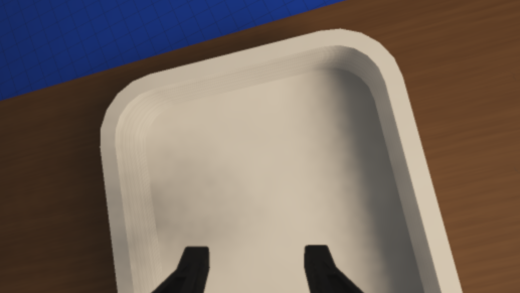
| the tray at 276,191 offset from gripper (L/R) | Right: 1.0 centimeters. |
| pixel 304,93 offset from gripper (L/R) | Right: 2.6 centimeters. |
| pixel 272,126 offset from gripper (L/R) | Right: 0.8 centimeters. |
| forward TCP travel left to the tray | 5.2 centimeters. |
